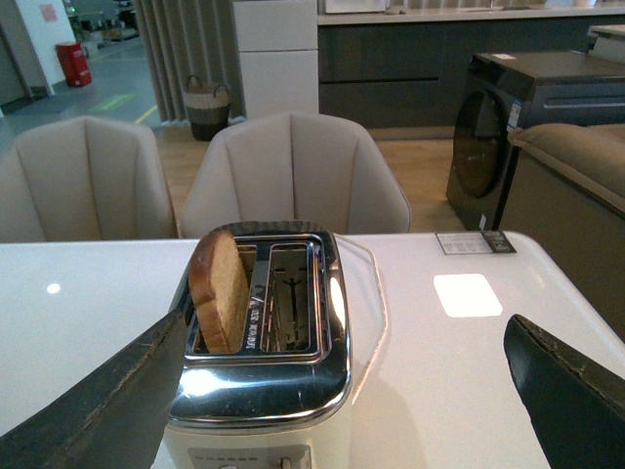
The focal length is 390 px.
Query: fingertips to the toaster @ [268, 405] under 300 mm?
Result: yes
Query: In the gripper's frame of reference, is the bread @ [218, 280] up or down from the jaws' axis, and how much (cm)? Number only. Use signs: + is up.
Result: -11.7
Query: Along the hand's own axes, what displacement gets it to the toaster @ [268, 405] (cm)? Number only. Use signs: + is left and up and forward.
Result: (+3.7, -14.9, +8.7)
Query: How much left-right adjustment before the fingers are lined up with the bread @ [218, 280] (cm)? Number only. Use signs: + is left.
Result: +8.5
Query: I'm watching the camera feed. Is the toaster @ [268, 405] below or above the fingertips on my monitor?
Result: below
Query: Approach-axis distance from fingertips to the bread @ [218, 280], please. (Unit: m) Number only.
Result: 0.179
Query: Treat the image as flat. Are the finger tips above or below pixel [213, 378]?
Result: above
